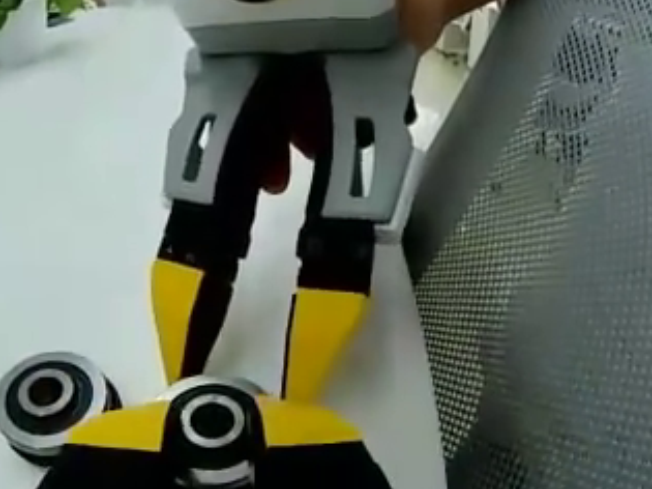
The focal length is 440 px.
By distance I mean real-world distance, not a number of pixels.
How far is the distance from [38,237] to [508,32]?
0.301 meters

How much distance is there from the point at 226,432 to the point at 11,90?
596 mm

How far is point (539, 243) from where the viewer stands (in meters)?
0.179

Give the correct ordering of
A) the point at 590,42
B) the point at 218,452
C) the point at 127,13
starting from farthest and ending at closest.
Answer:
the point at 127,13
the point at 590,42
the point at 218,452

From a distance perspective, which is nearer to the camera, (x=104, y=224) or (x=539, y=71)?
(x=539, y=71)

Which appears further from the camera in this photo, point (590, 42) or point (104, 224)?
point (104, 224)

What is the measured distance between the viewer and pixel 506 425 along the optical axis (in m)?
0.153

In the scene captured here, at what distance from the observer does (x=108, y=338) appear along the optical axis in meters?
0.164

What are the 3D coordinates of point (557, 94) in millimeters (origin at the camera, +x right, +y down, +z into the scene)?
(118, -68, 186)

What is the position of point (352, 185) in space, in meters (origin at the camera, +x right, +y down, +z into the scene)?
(0.009, -0.018, 0.138)

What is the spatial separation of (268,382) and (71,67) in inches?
25.49

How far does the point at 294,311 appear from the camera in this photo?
133 mm

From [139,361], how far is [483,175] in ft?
0.617

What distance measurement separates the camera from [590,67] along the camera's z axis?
170 mm

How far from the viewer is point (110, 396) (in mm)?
126

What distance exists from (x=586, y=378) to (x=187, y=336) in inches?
5.77

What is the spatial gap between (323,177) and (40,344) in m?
0.136

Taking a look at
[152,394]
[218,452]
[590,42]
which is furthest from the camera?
[590,42]

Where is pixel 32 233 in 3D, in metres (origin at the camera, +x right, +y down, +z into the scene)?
(-0.170, -0.004, 0.215)

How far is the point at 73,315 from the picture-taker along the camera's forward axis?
0.559 feet

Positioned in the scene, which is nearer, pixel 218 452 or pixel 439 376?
pixel 218 452

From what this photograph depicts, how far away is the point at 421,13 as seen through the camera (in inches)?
7.29

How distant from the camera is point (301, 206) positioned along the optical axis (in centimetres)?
26.7
